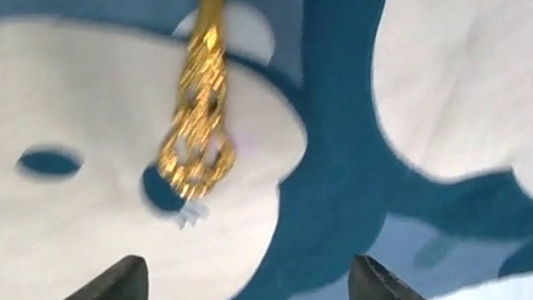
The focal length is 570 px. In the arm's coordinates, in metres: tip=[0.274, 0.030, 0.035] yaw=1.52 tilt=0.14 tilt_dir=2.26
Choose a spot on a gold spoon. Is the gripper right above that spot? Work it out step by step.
Gold spoon: at (198, 152)
Going straight down, the gripper lands at: (237, 191)
Offset right in the image ≈ -0.011 m
Offset up in the image ≈ 0.016 m
Image right, in the arm's axes = (cos(yaw), sin(yaw)) = (cos(1.52), sin(1.52)) = (0.051, 0.999)
Image up, in the arm's axes = (-sin(yaw), cos(yaw)) = (-0.999, 0.051)
Move = offset right × image right + offset up × image up = -0.011 × (0.051, 0.999) + 0.016 × (-0.999, 0.051) = (-0.017, -0.010) m
New position = tip + move = (0.274, 0.030) + (-0.017, -0.010) = (0.257, 0.020) m
Length of the move = √((-0.017)² + (-0.010)²) = 0.01972 m
Lined up (within 0.02 m)? 0.01972 < 0.02, so yes
